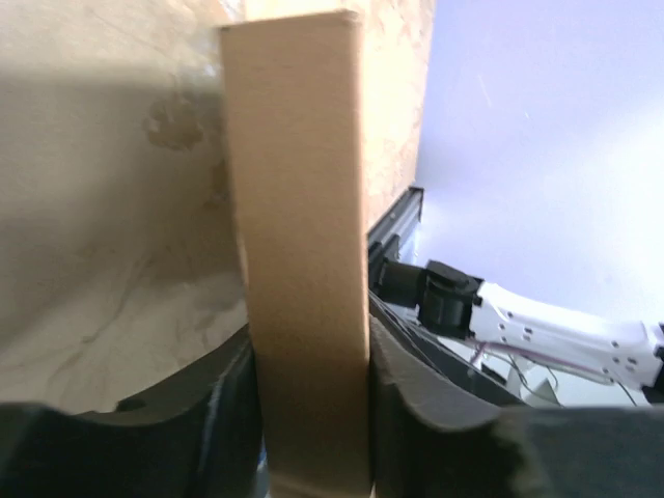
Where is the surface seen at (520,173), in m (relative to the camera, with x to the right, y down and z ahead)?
(0.326, -0.141, 0.722)

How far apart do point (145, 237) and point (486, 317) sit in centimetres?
42.1

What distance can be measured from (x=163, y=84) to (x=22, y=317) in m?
0.112

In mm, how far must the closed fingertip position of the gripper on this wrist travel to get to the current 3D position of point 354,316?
52

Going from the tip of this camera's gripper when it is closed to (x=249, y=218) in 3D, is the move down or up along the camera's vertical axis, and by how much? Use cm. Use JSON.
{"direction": "up", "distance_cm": 3.2}

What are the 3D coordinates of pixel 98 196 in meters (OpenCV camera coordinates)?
(-0.098, -0.023, 0.163)

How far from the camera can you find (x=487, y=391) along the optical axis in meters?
0.213

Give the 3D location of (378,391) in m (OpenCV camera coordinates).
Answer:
(0.009, 0.030, 0.088)

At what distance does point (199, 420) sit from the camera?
0.211 ft

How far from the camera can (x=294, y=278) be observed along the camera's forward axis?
9.7 centimetres

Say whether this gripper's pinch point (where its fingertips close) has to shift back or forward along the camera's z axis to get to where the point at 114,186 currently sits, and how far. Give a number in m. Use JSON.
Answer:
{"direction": "forward", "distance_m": 0.021}

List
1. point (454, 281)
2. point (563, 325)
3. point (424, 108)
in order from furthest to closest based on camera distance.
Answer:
point (424, 108) > point (454, 281) > point (563, 325)

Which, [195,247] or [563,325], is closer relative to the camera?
[195,247]

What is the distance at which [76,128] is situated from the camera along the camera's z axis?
14.8 cm

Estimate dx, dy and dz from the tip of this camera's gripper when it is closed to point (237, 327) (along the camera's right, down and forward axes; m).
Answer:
(-0.063, 0.028, 0.134)

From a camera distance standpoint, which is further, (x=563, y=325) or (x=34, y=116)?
(x=563, y=325)

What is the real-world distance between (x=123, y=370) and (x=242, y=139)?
0.157 meters

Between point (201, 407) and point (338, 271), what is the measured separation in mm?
42

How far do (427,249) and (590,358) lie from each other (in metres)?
0.434

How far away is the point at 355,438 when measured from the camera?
10.8 cm

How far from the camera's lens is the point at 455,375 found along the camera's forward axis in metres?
0.220

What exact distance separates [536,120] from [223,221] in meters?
0.628

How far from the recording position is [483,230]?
2.596 ft

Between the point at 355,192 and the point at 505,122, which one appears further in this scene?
the point at 505,122

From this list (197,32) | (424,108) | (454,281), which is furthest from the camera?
(424,108)

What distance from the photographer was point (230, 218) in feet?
0.817

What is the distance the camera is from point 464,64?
684 mm
